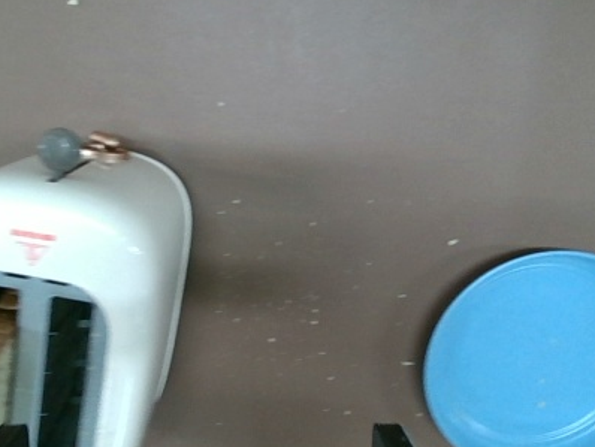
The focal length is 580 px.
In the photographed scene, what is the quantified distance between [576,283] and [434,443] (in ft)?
0.60

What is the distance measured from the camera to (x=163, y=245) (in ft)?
1.11

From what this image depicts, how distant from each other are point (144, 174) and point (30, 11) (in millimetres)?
162

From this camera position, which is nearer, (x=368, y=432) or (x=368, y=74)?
(x=368, y=74)

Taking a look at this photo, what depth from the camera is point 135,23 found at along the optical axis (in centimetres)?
42.4

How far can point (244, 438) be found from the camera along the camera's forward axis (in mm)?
512

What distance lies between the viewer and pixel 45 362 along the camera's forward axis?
12.56 inches

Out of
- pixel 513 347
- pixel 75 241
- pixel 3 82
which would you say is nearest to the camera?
pixel 75 241

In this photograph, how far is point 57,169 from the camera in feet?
1.00

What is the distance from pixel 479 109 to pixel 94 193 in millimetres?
304

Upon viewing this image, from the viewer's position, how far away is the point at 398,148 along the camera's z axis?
464 millimetres

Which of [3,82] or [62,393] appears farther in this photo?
[3,82]

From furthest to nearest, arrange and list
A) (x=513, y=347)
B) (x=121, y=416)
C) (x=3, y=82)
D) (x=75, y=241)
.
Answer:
1. (x=513, y=347)
2. (x=3, y=82)
3. (x=121, y=416)
4. (x=75, y=241)

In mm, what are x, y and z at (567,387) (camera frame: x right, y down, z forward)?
(229, 140, 518)

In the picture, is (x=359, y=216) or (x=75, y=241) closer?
(x=75, y=241)

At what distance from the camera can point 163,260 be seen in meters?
0.34

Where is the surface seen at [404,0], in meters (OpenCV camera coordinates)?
(0.079, -0.166, 0.439)

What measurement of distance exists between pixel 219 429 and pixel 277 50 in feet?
1.07

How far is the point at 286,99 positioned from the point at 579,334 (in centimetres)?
31.3

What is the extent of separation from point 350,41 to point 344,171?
99mm

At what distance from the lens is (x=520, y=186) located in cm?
48.0

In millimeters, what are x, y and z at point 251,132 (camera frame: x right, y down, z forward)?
(-36, -71, 452)

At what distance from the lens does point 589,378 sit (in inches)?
20.37
